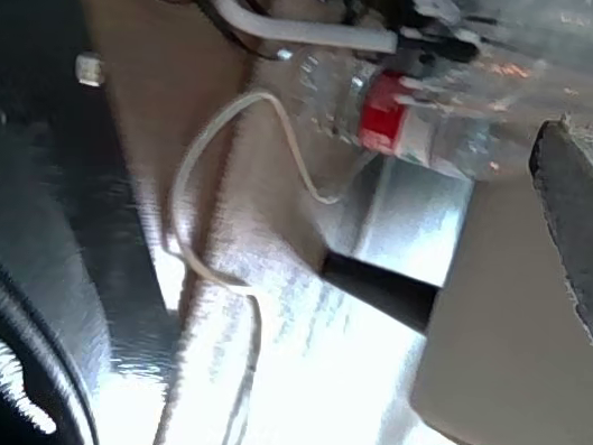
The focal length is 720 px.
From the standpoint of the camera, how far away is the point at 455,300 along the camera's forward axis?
0.64 meters

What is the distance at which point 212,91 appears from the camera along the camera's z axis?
0.46 m

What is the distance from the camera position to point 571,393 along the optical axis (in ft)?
1.99

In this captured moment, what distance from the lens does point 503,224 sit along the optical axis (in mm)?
618

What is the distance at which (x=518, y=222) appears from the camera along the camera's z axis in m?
0.61

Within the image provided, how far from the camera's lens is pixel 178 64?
41.8 cm
